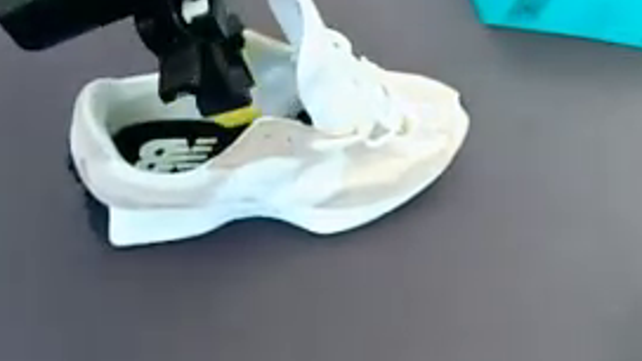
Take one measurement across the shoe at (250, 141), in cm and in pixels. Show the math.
Real span: about 21.4 cm
Opposite edges: (109, 219), (380, 71)
Apparent span = sqrt((380 - 109)^2 + (219 - 71)^2) = 309 px
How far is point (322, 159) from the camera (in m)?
0.313
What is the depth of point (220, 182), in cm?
29.8
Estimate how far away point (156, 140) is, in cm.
33.7
